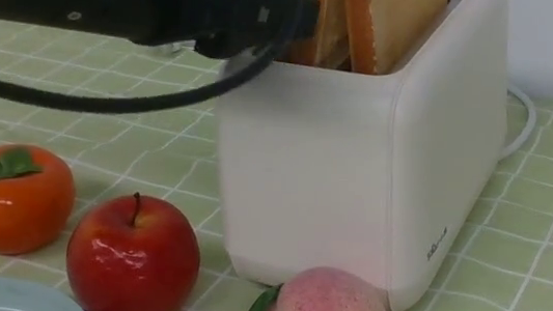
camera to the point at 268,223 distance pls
581 mm
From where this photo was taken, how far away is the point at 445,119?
575 mm
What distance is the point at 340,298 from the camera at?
508 mm
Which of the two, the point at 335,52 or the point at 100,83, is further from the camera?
the point at 100,83
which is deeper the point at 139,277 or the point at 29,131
the point at 29,131
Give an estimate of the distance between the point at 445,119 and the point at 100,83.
485 mm
